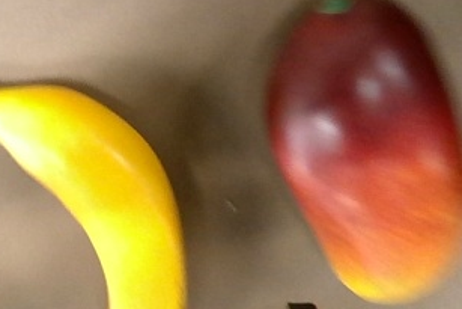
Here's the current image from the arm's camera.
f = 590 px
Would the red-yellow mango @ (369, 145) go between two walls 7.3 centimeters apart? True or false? true
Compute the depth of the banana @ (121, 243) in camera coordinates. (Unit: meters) It's roughly 0.22 meters from the lens.
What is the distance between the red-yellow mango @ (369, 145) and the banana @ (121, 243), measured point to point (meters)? Estimated: 0.10 meters.
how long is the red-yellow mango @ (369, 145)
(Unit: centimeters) About 12 centimeters.
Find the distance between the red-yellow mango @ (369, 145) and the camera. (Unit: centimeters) Approximately 18 centimeters.
